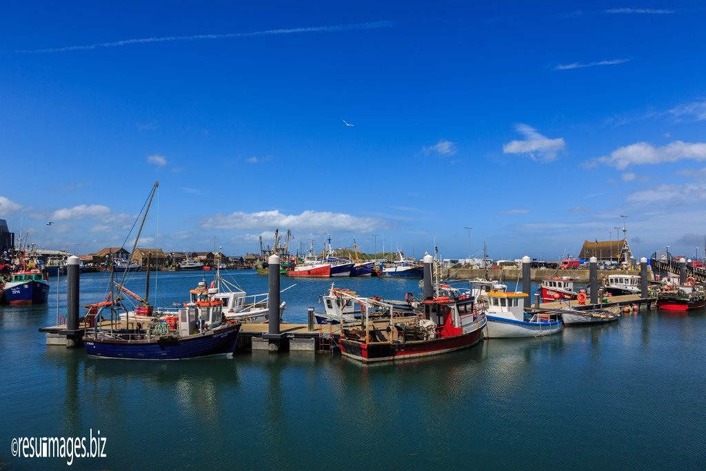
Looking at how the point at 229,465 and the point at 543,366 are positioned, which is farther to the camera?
the point at 543,366

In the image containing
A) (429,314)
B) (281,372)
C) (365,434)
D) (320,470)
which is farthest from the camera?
(429,314)

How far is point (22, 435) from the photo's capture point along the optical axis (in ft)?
48.5

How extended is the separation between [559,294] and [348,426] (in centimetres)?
3665

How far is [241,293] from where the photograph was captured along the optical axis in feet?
115

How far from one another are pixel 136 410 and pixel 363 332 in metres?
11.5

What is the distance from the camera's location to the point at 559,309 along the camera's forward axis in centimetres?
3662

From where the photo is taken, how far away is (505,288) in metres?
32.5

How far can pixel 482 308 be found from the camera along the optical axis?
28.7 meters

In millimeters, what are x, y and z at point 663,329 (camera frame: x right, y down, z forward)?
(24188, 7302, 35031)

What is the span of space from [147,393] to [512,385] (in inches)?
634

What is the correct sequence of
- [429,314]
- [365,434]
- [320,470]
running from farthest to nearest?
[429,314]
[365,434]
[320,470]

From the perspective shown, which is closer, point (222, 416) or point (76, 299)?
point (222, 416)

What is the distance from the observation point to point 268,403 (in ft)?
59.6

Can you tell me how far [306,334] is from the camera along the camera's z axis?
2516cm

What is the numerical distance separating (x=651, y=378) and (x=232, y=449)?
19579mm

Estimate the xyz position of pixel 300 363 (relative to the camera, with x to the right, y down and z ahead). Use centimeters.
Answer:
(-271, 665, 2344)

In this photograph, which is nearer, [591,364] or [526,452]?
[526,452]

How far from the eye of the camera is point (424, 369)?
22.6 meters

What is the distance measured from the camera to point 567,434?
1498cm

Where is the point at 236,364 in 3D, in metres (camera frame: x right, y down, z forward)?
(-6.09, 6.72, 23.45)

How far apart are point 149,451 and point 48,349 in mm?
17827

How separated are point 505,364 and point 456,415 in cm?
871
